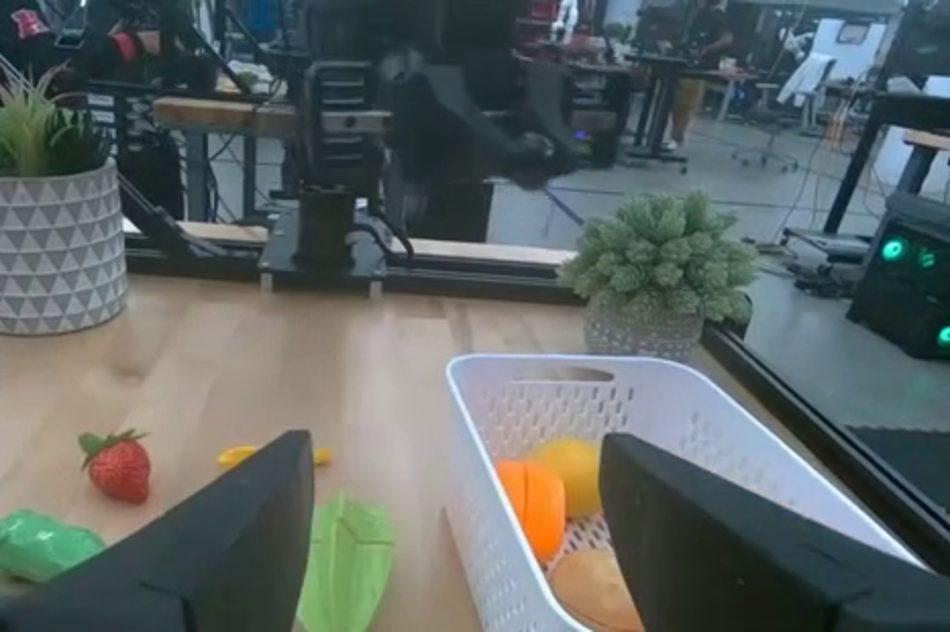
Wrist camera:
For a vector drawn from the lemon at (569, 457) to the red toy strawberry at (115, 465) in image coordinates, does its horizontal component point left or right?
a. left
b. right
a
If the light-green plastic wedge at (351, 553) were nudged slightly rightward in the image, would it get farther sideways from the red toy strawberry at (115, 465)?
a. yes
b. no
a
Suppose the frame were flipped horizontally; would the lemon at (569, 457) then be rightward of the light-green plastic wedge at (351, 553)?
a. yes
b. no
b
